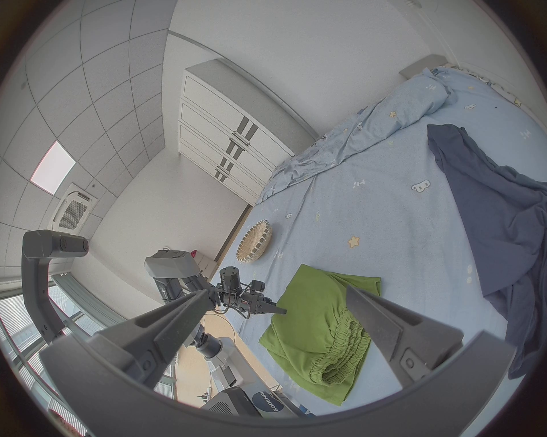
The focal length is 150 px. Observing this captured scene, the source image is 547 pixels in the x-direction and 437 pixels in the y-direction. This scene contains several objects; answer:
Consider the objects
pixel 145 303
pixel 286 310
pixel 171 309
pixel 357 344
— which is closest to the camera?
pixel 171 309

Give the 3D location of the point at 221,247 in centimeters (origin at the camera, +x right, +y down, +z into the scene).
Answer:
(-136.6, 74.8, 372.6)

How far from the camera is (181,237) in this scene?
326.9 cm

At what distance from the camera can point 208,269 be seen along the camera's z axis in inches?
125.85

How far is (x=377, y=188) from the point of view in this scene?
1.341 feet

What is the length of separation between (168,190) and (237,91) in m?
3.105

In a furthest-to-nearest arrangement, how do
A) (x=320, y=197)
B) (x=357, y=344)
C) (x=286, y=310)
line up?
(x=320, y=197)
(x=286, y=310)
(x=357, y=344)

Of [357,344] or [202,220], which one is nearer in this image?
[357,344]

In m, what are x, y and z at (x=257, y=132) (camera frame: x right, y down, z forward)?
(-0.163, -0.889, 1.409)

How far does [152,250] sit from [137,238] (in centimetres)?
46.1

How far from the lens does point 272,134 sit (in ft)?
4.457

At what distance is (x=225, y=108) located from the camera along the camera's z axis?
1265 millimetres

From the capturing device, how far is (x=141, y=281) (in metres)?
2.568

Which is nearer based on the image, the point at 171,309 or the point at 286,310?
the point at 171,309

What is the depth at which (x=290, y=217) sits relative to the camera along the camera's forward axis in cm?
78.1

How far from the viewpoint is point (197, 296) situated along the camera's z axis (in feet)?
0.235

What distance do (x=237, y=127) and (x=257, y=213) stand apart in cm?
98.2

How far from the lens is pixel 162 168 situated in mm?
3203

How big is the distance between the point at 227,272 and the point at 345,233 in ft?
1.201

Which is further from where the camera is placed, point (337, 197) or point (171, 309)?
point (337, 197)

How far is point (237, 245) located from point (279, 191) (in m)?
0.594

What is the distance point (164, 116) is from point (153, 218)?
2345 mm

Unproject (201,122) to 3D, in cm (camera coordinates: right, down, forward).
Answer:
(-89.0, -119.4, 154.0)
